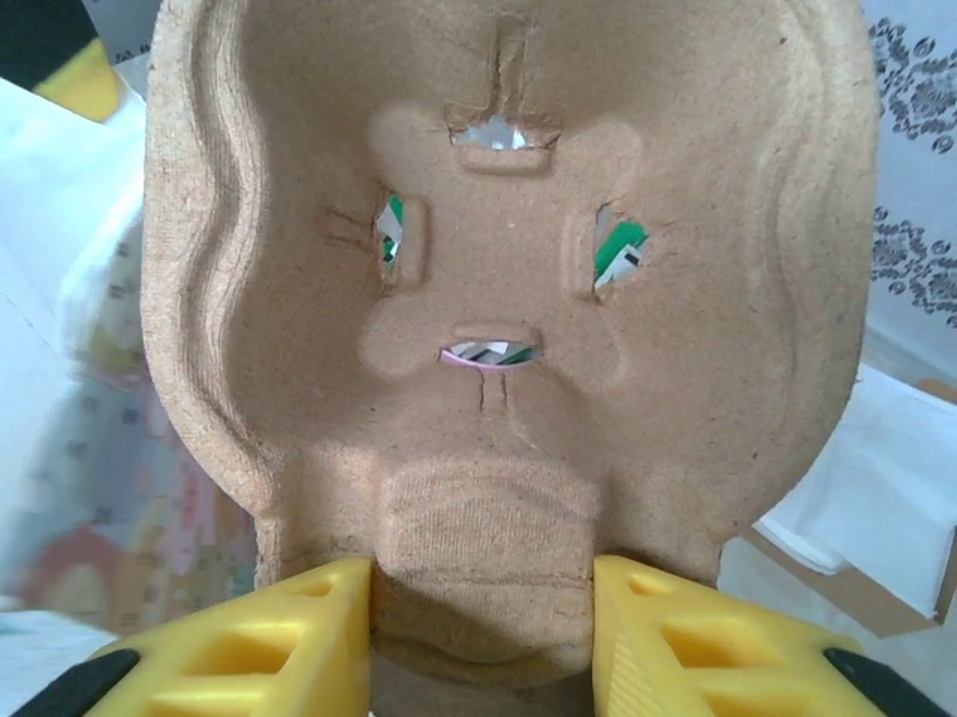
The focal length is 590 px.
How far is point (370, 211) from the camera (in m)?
0.109
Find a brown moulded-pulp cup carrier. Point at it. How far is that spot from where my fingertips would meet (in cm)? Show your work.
Where the fingertips would meet: pixel (482, 586), depth ≈ 9.3 cm
Brown moulded-pulp cup carrier: pixel (509, 299), depth ≈ 11.4 cm
Forward = object depth - fingertip depth = 11.4 - 9.3 = 2.1 cm
Right of the fingertips ≈ 0.5 cm
Down from the fingertips ≈ -4.8 cm
Straight-line distance = sqrt(forward^2 + right^2 + down^2) = sqrt(2.1^2 + 0.5^2 + (-4.8)^2) = 5.3 cm
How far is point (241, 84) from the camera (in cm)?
8.1
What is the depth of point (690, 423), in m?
0.094
